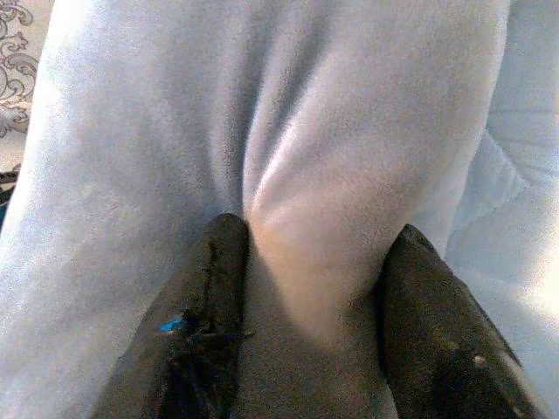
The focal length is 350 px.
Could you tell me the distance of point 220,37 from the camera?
0.284 ft

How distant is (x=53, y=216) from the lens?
0.098m

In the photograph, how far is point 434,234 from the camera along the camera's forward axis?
88mm

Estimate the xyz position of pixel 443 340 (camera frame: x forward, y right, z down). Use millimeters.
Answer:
(61, 28, 23)

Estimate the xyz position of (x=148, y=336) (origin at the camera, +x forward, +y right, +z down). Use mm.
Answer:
(62, -23, 23)

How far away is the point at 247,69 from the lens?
86 millimetres

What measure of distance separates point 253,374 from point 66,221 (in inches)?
2.58

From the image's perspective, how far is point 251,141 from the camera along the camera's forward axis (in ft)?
0.293

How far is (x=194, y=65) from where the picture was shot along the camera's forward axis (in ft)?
0.298

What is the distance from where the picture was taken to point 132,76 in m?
0.095

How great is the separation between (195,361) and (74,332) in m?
0.049

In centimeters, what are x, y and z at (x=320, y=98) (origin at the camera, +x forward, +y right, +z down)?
(7.8, 0.9, -2.4)

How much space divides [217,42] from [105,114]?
0.038m

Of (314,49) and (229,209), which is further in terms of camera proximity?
(229,209)

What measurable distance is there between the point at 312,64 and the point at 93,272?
3.01 inches

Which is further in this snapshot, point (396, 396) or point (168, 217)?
point (168, 217)

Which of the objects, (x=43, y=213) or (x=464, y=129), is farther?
(x=43, y=213)

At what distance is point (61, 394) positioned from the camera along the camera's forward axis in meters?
0.083

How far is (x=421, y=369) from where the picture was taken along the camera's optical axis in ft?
0.218

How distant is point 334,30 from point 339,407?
0.263 feet

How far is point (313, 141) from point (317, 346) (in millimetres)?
46
